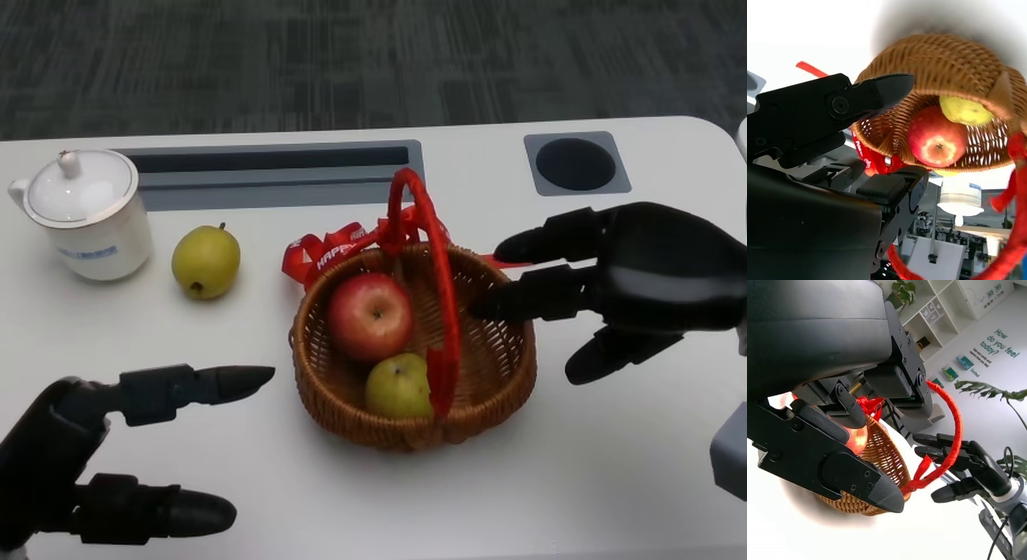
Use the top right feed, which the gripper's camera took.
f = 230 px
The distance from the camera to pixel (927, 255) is 155 centimeters.
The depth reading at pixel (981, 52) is 19 centimeters.
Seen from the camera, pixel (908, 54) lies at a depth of 19 centimeters.
